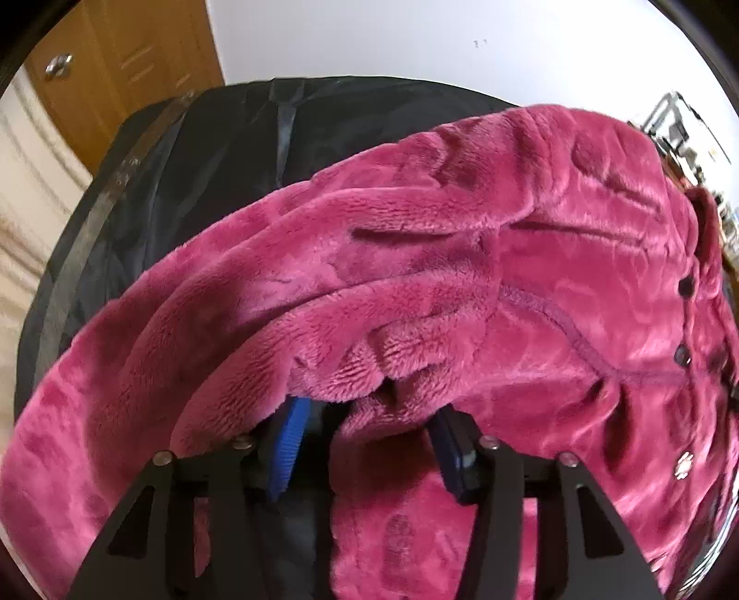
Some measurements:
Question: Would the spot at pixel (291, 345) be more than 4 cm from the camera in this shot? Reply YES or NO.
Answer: YES

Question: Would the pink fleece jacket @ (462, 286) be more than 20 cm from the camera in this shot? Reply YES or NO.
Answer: NO

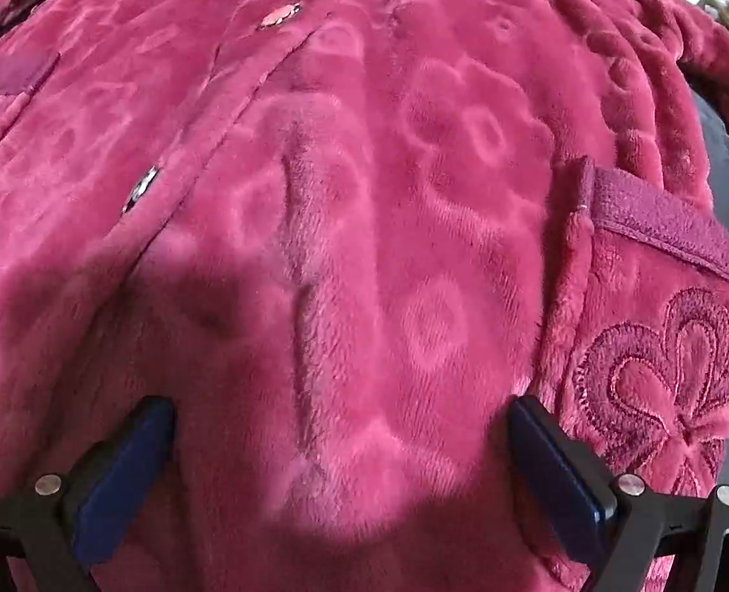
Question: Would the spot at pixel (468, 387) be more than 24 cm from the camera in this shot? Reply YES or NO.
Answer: NO

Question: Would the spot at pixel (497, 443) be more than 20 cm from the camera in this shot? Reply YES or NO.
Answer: NO

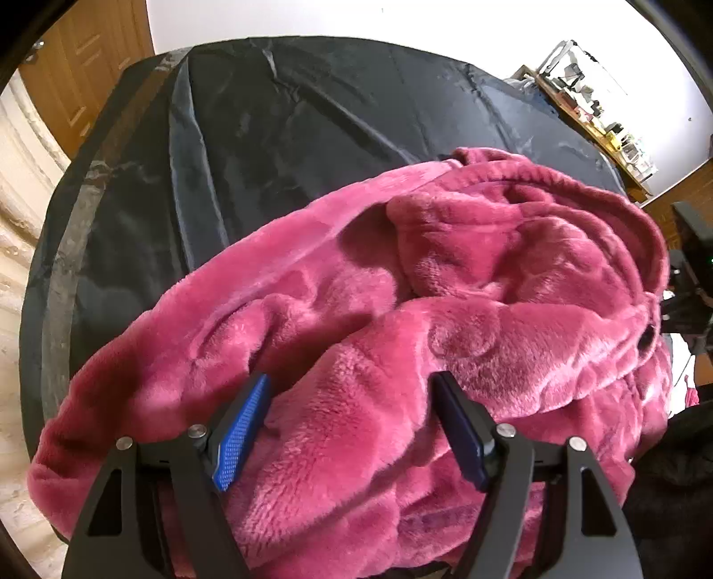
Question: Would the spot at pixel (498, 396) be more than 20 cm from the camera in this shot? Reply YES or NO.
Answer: NO

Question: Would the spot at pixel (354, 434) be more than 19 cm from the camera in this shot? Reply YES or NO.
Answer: NO

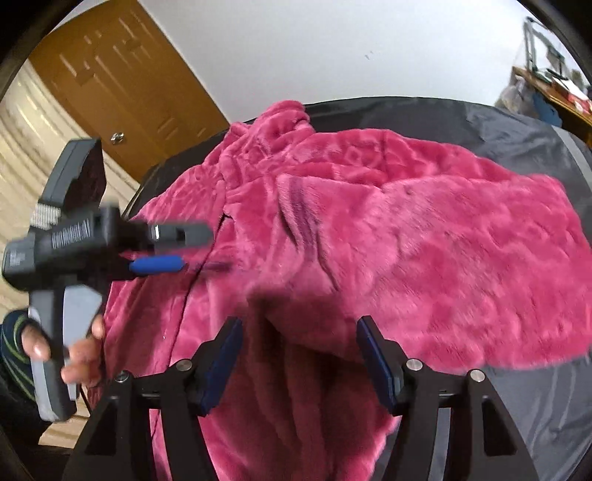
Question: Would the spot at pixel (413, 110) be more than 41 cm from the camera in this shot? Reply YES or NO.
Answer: NO

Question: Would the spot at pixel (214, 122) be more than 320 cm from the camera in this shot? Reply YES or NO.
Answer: NO

